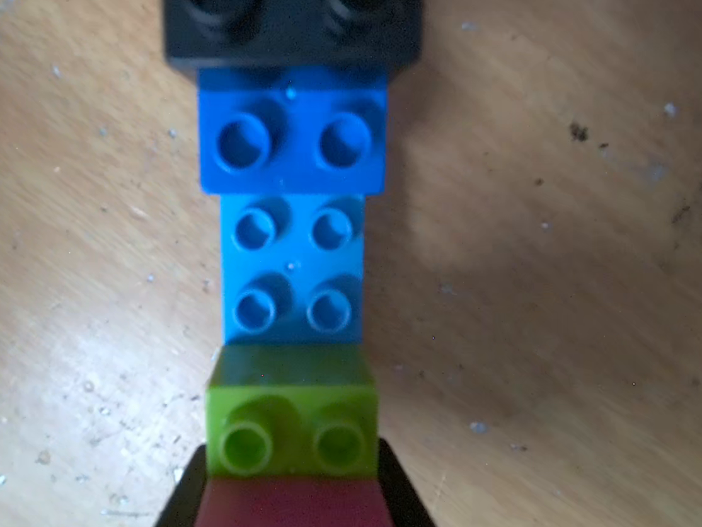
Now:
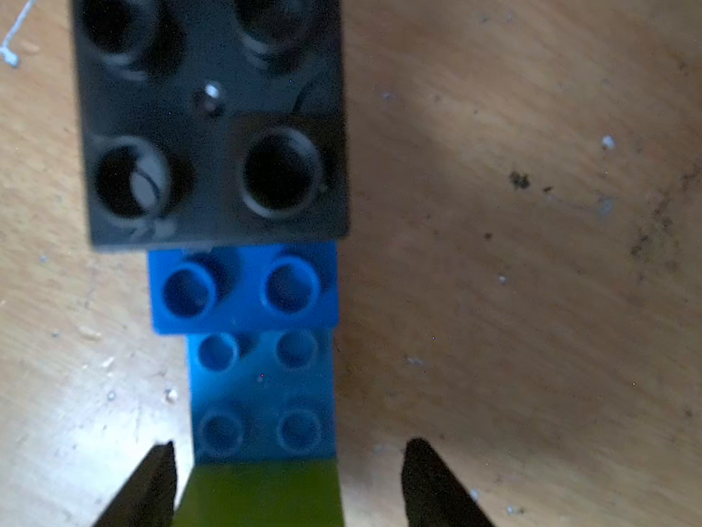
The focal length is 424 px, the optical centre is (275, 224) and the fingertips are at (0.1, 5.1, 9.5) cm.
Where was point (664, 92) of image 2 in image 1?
out of view
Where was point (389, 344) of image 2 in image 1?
[425, 271]
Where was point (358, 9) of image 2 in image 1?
out of view
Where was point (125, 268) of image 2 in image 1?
[182, 154]
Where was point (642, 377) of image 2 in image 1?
[658, 341]
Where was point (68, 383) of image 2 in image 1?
[110, 259]
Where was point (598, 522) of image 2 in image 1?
[593, 470]
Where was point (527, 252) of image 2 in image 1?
[572, 204]
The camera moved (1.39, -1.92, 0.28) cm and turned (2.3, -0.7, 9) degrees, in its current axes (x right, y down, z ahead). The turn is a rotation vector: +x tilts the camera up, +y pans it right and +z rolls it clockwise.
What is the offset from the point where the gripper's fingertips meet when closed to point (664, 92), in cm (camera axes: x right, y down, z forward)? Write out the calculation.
In image 1: out of view, so can't triangulate
Estimated depth ~ 10.2 cm
Right of the camera ~ 9.4 cm
Down from the camera ~ -3.0 cm
Offset = (right, down, depth) - fingertips = (9.4, -3.0, 10.2) - (0.1, 5.1, 9.5) = (9.3, -8.1, 0.7) cm
Between the fingers? no
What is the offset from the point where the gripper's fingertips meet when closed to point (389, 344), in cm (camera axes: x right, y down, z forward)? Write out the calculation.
In image 1: (425, 271)
Lens distortion: small
Without the rotation = (425, 271) rotated by (-2.3, 0.7, -9) degrees = (438, 264)
Shift in y = 264 - 344 = -80 px
Pixels from centre = 264 - 224 = 40 px
Depth = (focal length * move down - pixels from centre * move ahead) / shift = (424 * (-1.92) - 40 * 0.28) / (-80) = (-814.08 - 11.2) / (-80) = -825.28 / (-80) = 10.3 cm
Right of the camera ~ 2.8 cm
Down from the camera ~ 2.7 cm
Offset = (right, down, depth) - fingertips = (2.8, 2.7, 10.3) - (0.1, 5.1, 9.5) = (2.7, -2.4, 0.8) cm
Between the fingers? no
